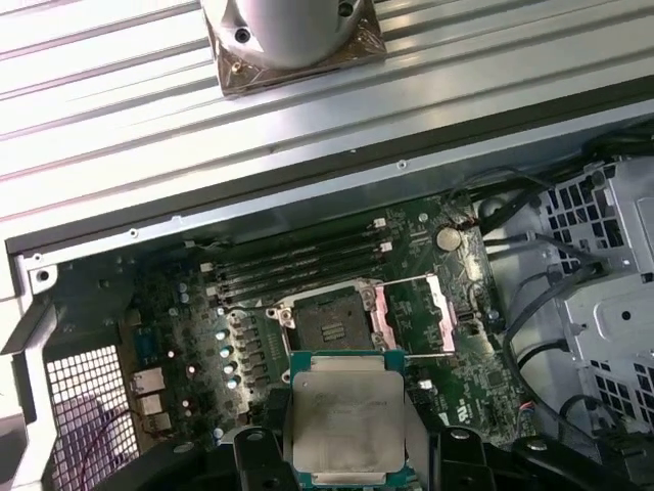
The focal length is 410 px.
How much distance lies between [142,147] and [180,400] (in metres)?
0.234

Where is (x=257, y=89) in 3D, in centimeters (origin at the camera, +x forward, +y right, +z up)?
(38.3, -6.4, 15.2)

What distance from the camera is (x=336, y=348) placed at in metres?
0.336

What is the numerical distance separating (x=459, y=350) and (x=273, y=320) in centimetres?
15.8

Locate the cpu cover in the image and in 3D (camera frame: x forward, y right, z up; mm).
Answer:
(383,319), at (332, 48, -57)

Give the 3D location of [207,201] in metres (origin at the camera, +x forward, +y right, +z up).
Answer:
(0.201, -0.058, 0.024)

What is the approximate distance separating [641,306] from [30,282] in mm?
358

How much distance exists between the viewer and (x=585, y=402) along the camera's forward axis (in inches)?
13.69

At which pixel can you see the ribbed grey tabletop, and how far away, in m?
(124, 112), 0.388 m

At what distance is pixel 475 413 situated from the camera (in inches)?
13.17

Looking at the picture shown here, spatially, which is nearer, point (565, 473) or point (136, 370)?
point (565, 473)

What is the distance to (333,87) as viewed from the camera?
38.4 centimetres

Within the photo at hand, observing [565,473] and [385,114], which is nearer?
[565,473]

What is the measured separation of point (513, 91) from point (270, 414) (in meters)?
0.372

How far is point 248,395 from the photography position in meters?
0.339

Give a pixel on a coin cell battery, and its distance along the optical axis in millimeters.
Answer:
(447,238), 340 millimeters

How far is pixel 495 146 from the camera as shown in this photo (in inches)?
7.89

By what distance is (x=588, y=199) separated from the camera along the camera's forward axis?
294 mm

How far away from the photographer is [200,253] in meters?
0.346
